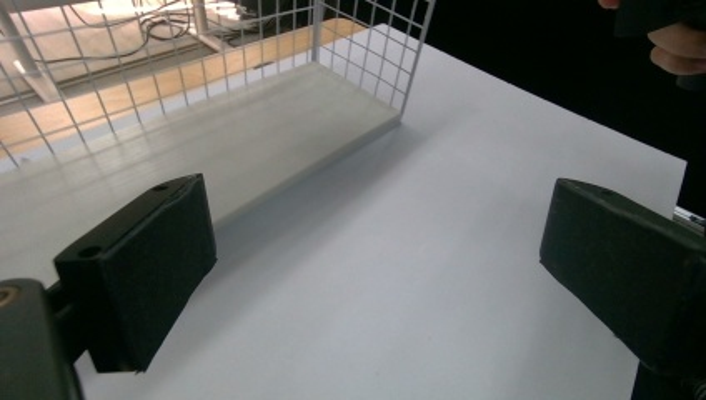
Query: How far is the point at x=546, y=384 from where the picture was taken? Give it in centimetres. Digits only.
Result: 25.1
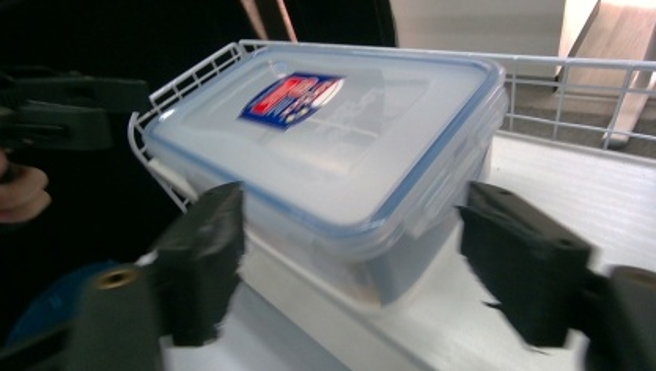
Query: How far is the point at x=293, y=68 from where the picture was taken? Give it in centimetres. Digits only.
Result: 25.4
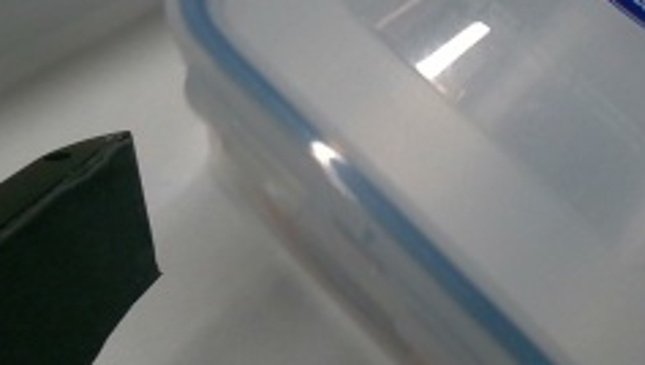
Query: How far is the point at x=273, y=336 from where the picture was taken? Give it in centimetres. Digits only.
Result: 14.8
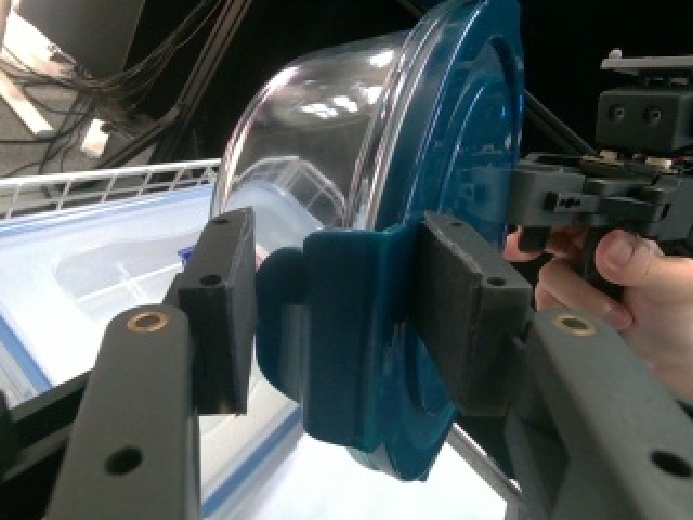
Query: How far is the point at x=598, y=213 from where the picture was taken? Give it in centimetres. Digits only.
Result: 21.8
